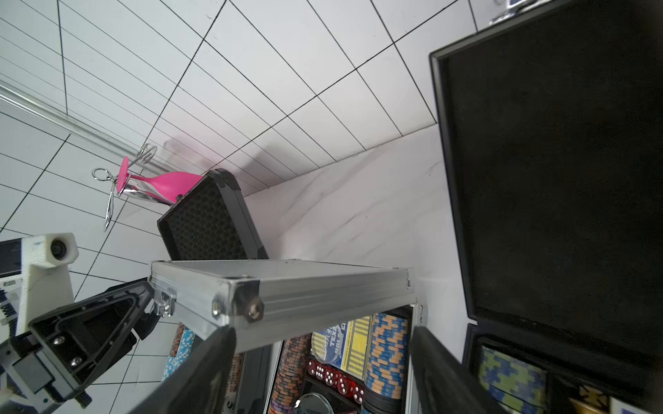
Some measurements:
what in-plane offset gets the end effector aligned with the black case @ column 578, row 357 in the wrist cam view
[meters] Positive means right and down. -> [+0.177, +0.071]
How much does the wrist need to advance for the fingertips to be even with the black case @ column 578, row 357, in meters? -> 0.039
